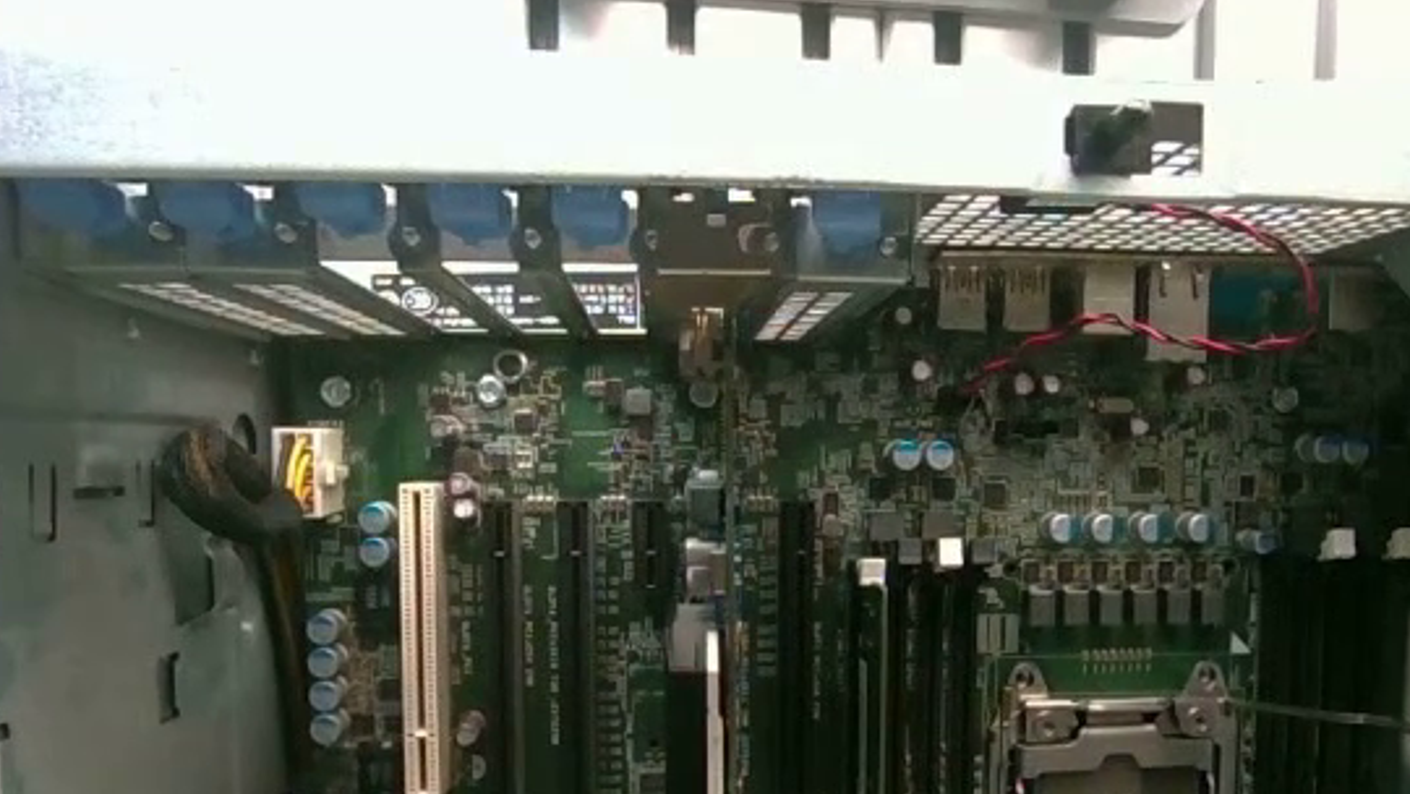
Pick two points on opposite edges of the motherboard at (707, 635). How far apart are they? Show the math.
Actual span ≈ 27.1 cm
Edges: (308, 657), (1257, 605)
Span in pixels = √((1257 - 308)² + (657 - 605)²) = 950 px
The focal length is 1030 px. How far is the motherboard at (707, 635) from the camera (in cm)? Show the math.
Distance from the camera = focal length · actual span / span in pixels = 1030 · 27.1 / 950 = 29.4 cm
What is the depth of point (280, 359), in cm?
27.6
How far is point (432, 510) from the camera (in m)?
0.271
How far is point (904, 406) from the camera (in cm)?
29.1
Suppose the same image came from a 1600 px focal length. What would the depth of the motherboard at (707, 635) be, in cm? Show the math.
Distance from the camera = focal length · actual span / span in pixels = 1600 · 27.1 / 950 = 45.6 cm
